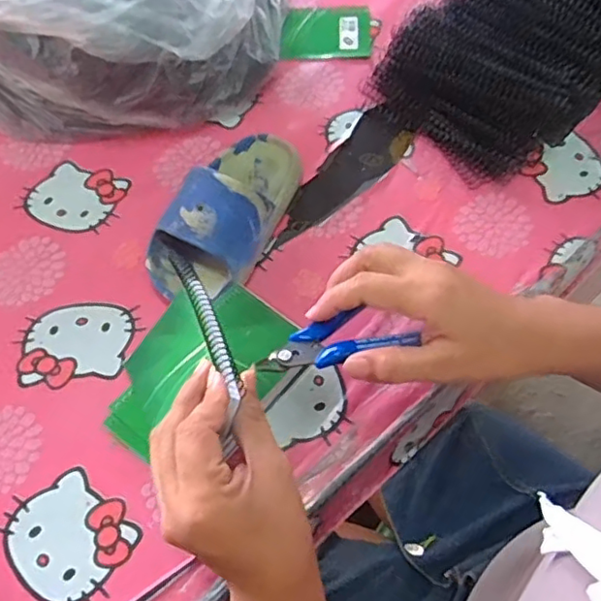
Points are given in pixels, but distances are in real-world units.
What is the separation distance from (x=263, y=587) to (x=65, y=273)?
1.051 feet

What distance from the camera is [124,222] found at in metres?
0.531

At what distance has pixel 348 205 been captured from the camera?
0.527m

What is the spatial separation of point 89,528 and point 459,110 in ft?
1.488

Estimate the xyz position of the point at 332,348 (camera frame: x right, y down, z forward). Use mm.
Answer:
(19, 28, 355)

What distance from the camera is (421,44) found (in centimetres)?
56.7

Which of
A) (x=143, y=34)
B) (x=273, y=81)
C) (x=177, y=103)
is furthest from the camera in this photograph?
(x=273, y=81)

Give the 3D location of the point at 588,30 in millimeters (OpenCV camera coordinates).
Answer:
(254, -237, 538)

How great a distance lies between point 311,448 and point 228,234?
6.78 inches

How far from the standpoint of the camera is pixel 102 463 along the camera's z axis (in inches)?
16.75

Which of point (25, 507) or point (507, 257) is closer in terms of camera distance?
point (25, 507)

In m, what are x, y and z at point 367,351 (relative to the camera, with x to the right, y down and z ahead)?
(0.039, 0.029, 0.347)

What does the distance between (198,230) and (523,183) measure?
0.286m

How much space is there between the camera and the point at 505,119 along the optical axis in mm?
529

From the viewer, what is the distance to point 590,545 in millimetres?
249

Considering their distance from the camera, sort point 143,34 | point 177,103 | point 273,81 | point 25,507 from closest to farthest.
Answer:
point 25,507 → point 143,34 → point 177,103 → point 273,81

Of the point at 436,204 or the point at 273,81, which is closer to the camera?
the point at 436,204

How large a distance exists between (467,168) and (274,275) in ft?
0.654

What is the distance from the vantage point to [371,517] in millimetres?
629

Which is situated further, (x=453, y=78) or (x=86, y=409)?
(x=453, y=78)

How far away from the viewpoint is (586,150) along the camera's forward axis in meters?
0.548

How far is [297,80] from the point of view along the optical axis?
60.9cm

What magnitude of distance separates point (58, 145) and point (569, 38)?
0.470 m
